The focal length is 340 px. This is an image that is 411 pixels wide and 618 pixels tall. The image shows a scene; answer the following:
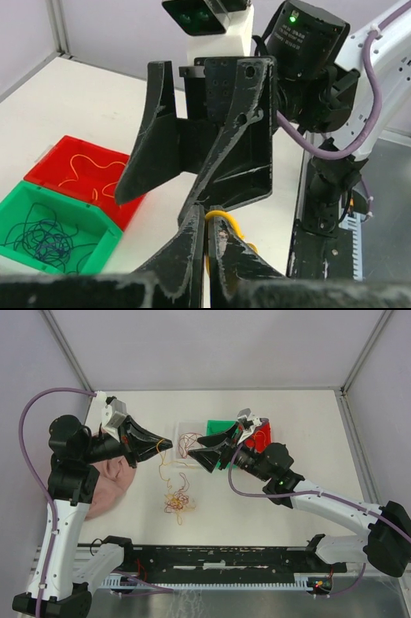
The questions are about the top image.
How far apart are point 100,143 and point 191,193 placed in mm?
562

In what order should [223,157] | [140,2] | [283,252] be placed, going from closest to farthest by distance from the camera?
[223,157], [283,252], [140,2]

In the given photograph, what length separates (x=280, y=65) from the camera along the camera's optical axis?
310 millimetres

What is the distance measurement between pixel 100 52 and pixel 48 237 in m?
0.606

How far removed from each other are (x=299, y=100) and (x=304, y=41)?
0.212 feet

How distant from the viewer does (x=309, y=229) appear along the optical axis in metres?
0.637

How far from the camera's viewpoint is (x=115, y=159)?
2.043 feet

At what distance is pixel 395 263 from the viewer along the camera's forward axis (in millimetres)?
612

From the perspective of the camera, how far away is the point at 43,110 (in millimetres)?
791

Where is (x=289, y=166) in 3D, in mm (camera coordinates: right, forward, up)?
(189, 758, -28)

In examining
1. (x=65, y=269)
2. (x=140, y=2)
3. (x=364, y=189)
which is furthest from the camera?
(x=140, y=2)

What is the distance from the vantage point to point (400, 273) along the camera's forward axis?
591mm

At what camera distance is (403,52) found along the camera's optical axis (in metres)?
0.404

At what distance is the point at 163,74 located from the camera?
0.280m

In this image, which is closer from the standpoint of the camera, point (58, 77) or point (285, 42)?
point (285, 42)

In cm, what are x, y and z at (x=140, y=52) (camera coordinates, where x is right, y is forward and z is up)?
(-17.9, 94.9, 27.9)

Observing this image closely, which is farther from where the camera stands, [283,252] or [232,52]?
[283,252]

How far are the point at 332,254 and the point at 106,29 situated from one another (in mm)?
787

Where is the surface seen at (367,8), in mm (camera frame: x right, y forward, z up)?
(344, 721, 307)

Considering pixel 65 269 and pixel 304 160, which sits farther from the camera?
pixel 304 160

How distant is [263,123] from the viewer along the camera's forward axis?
243 mm

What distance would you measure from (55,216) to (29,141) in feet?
0.752

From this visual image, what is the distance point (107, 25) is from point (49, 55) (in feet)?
0.629
